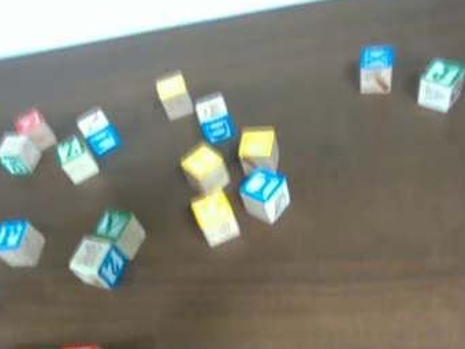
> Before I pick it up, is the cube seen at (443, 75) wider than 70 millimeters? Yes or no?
No.
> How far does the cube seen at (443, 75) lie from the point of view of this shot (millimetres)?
About 409 millimeters.
